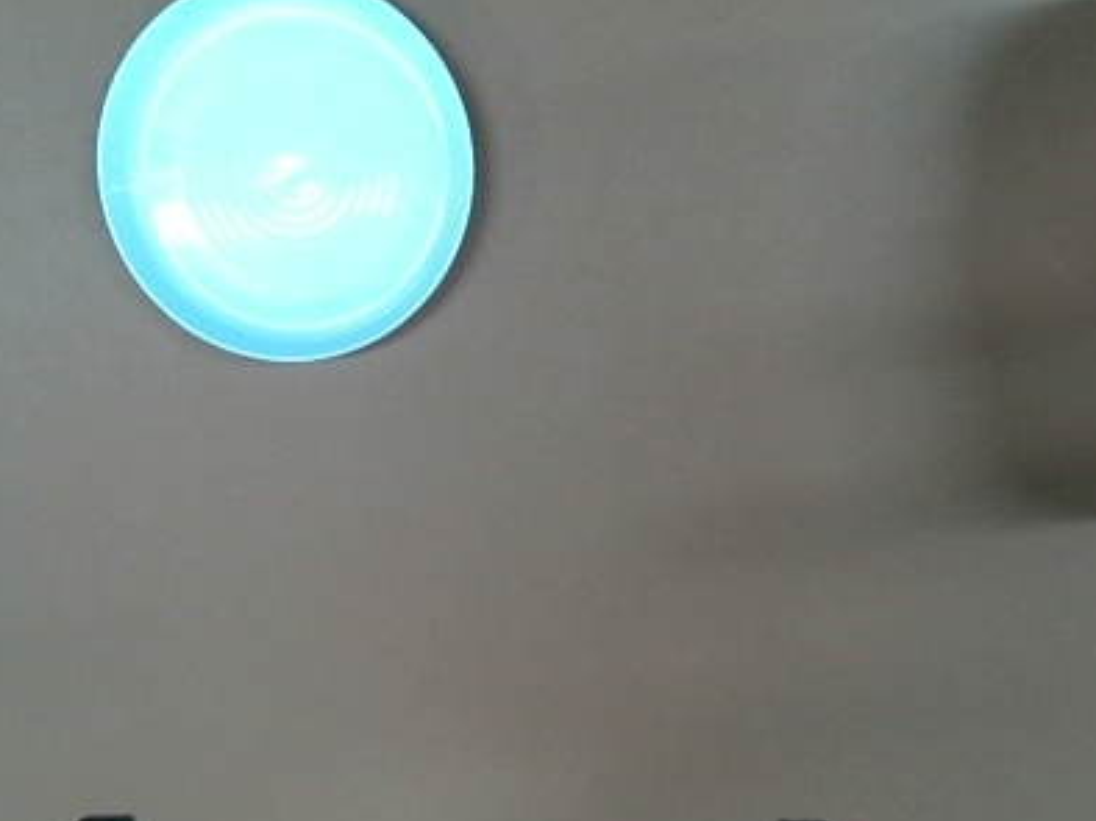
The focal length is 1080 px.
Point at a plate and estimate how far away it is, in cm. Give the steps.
Position in the image: (282, 154)
Opposite edges: (98, 165), (474, 165)
Apparent size = 474 − 98 = 376 px
True size ≈ 18.5 cm
Distance = focal length × true size ÷ apparent size = 1080 × 18.5 ÷ 376 = 53.1 cm
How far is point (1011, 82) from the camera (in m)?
0.521
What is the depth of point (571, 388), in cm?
55.6
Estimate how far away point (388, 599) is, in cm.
58.1
